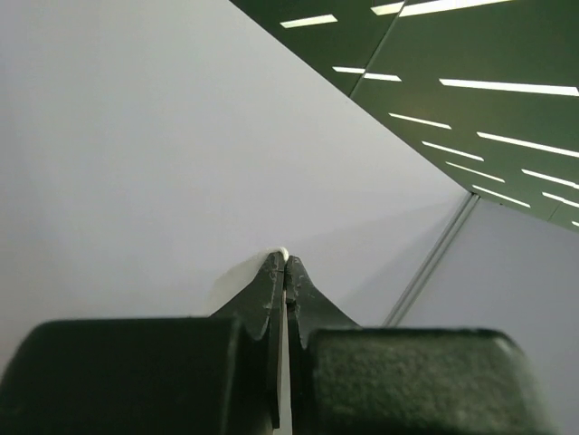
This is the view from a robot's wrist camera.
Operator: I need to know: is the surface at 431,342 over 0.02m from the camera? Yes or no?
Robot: Yes.
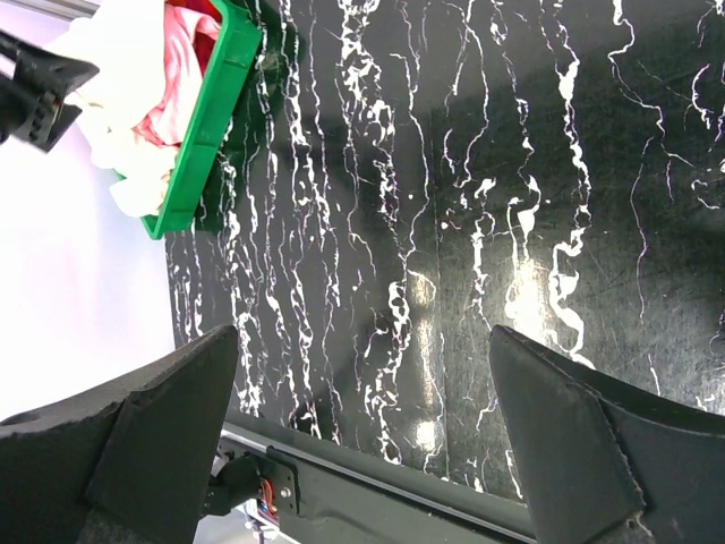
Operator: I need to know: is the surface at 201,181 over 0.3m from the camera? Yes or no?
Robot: Yes.
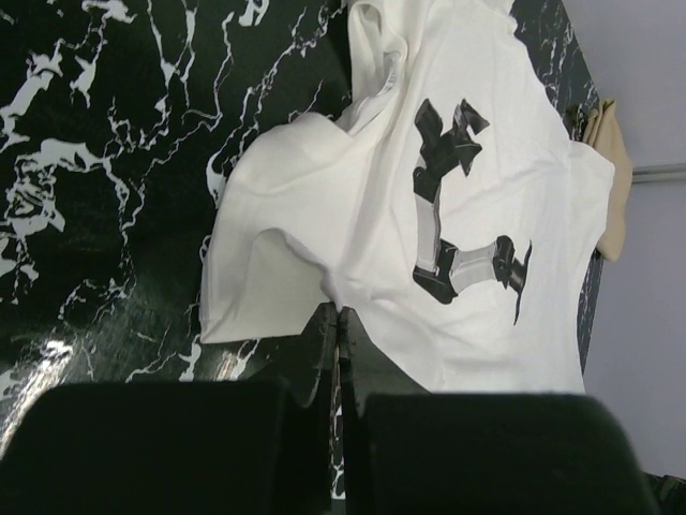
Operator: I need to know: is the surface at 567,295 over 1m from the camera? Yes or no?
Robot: No.
